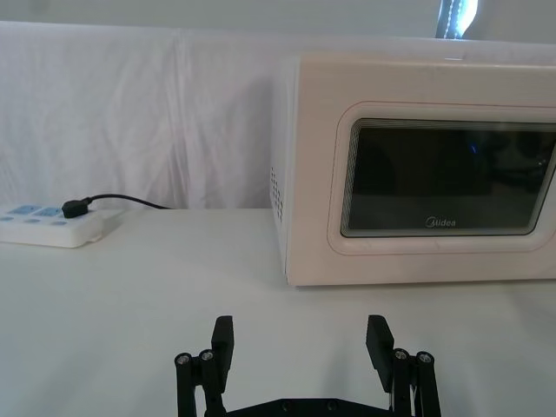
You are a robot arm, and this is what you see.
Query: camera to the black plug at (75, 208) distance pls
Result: about 50.5 cm
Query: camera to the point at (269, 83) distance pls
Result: about 62.4 cm
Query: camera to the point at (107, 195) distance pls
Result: about 62.0 cm
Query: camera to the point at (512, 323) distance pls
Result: about 35.0 cm
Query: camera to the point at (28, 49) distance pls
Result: about 57.0 cm
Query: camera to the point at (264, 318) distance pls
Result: about 35.3 cm
